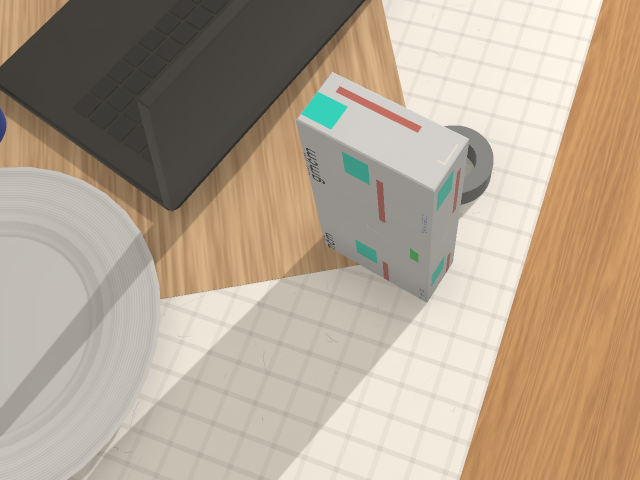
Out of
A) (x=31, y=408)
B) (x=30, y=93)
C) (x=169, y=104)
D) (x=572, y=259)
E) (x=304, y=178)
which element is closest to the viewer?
(x=169, y=104)

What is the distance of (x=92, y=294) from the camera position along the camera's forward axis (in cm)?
57.2

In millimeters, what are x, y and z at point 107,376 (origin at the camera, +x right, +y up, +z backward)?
(-144, -92, -541)

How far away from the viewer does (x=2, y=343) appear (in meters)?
0.57

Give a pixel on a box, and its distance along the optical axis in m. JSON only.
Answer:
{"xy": [384, 183], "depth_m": 0.425}

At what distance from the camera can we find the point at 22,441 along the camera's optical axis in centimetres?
53.1

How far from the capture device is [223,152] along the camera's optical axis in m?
0.60

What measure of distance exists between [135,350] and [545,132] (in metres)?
0.34

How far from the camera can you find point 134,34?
65.6cm

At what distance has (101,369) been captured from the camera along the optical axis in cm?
54.4

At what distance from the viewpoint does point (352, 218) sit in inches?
19.56

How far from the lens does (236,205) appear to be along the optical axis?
596mm

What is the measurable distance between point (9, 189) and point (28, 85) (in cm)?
9.5

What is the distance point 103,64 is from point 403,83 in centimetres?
24.2

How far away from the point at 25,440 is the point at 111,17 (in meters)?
0.35

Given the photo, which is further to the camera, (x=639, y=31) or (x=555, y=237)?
(x=639, y=31)

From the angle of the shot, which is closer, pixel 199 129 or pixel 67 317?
pixel 199 129

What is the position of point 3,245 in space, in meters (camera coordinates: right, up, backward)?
(-0.237, -0.004, -0.598)
